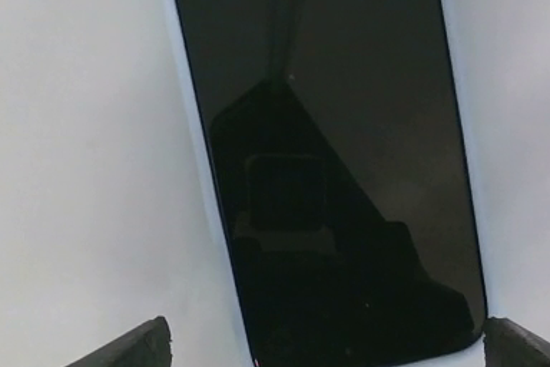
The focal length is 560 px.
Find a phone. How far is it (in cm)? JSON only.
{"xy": [312, 17], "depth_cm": 15.2}
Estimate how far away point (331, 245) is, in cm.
16.0
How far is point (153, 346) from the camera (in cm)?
13.8
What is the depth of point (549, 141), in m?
0.164
